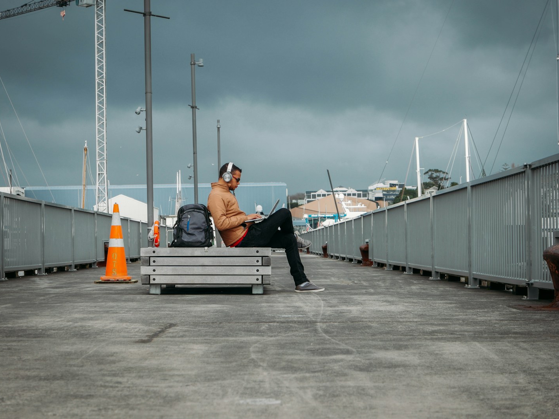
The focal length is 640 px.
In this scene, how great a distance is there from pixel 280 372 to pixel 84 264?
1456 cm

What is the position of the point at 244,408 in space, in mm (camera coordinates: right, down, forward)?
(-160, 902, 2897)

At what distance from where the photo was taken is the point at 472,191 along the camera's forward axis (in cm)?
999

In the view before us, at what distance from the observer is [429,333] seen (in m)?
4.97

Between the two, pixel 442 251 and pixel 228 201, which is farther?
pixel 442 251

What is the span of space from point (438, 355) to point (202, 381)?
1572 mm

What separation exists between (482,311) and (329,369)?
3.21 metres

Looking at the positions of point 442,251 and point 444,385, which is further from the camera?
point 442,251

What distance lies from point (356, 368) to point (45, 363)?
186cm

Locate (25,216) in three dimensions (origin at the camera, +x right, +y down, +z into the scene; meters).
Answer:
(-5.19, 0.14, 13.03)

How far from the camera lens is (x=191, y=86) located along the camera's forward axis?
29.4 meters

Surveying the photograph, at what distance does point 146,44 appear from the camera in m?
17.1

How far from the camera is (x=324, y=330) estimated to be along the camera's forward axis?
203 inches

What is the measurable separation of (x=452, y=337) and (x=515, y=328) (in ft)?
2.39

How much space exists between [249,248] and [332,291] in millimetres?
1435

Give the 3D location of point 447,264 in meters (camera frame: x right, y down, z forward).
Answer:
(2.94, 0.97, 11.27)

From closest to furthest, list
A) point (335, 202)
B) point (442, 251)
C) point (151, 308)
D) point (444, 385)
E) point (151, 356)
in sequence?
point (444, 385) < point (151, 356) < point (151, 308) < point (442, 251) < point (335, 202)

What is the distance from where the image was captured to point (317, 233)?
39778mm

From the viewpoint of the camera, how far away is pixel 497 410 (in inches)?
113

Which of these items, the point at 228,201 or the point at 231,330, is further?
the point at 228,201

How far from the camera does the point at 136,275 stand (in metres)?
14.1

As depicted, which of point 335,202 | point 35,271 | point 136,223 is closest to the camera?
point 35,271

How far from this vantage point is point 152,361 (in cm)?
388
